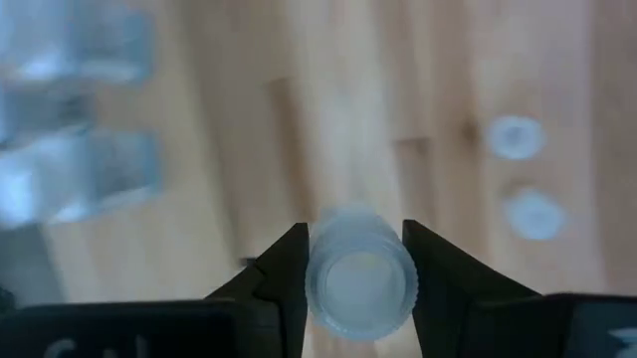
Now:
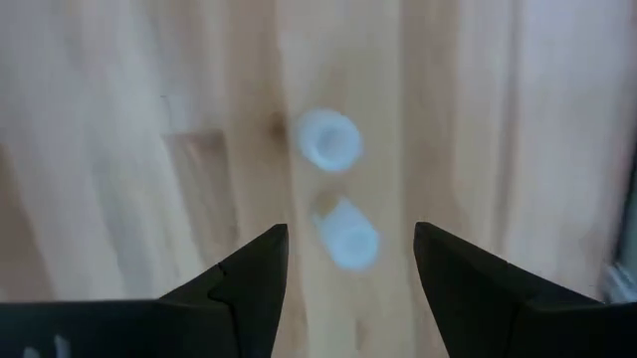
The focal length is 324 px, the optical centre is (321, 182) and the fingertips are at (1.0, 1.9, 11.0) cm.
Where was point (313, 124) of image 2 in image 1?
[501, 126]
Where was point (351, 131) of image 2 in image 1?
[535, 129]
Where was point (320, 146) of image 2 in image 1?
[506, 141]
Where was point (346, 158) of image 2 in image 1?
[529, 150]
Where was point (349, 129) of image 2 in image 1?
[534, 128]
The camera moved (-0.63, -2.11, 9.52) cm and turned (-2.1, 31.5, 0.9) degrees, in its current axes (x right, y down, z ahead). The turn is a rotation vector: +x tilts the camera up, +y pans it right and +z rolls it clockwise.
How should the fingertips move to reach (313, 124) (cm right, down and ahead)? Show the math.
Match in image 1: (501, 126)
Lens distortion: small
Without the rotation = (501, 126) rotated by (2.1, -31.5, -0.9) degrees = (307, 120)
Disparity in x = 307 - 313 = -6 px, too small to triangulate
Depth by eye: about 18.1 cm
Right of the camera = (x - centre x) * depth / focal length = (313 - 321) * 18.1 / 324 = -0.4 cm
Down from the camera = (y - centre y) * depth / focal length = (124 - 182) * 18.1 / 324 = -3.2 cm
Offset = (right, down, depth) - fingertips = (-0.4, -3.2, 18.1) - (1.0, 1.9, 11.0) = (-1.4, -5.1, 7.1) cm
Would the fingertips close on that exact spot? no
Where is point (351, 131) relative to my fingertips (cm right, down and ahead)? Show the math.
Match in image 1: (535, 129)
Lens distortion: small, but there's too little parallax to triangulate reliably
Depth by eye: about 18.0 cm
Right of the camera = (x - centre x) * depth / focal length = (351 - 321) * 18.0 / 324 = 1.7 cm
Down from the camera = (y - centre y) * depth / focal length = (131 - 182) * 18.0 / 324 = -2.8 cm
Offset = (right, down, depth) - fingertips = (1.7, -2.8, 18.0) - (1.0, 1.9, 11.0) = (0.7, -4.7, 7.0) cm
Would the fingertips close on that exact spot? no
